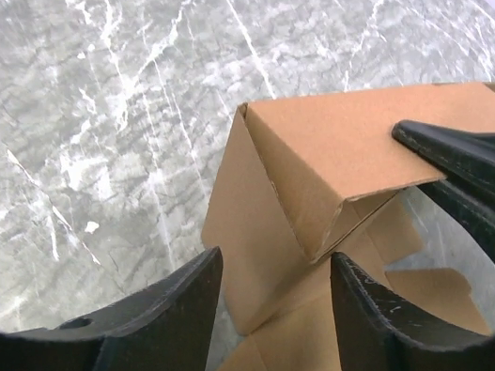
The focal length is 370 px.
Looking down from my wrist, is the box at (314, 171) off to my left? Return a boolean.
false
